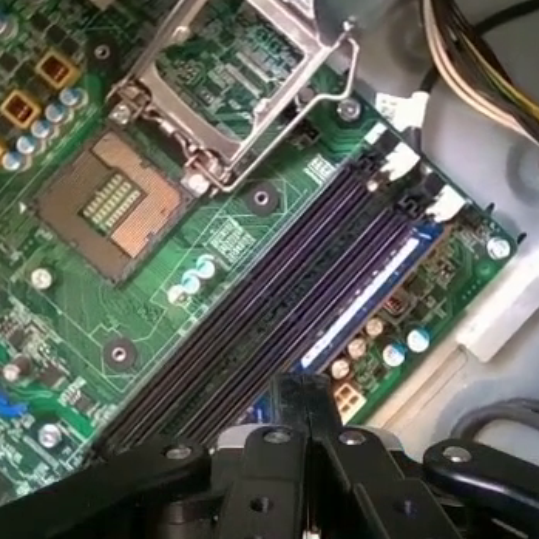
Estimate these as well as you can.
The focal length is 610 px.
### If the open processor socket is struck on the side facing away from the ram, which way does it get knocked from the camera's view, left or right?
right

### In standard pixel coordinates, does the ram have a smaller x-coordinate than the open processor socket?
no

